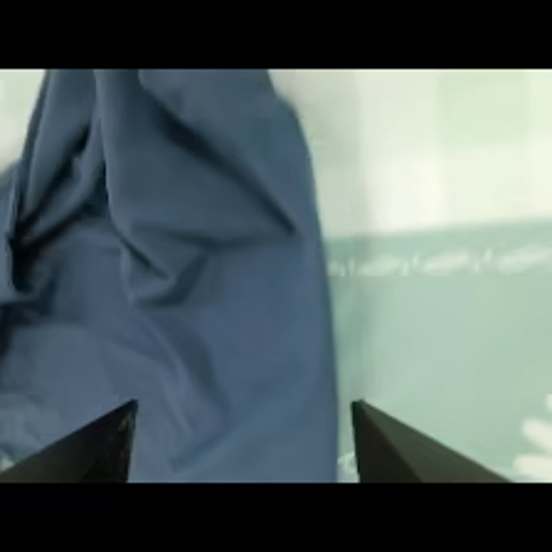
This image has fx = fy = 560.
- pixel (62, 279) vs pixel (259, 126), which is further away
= pixel (62, 279)
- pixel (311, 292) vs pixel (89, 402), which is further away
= pixel (89, 402)
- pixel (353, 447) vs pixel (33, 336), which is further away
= pixel (33, 336)
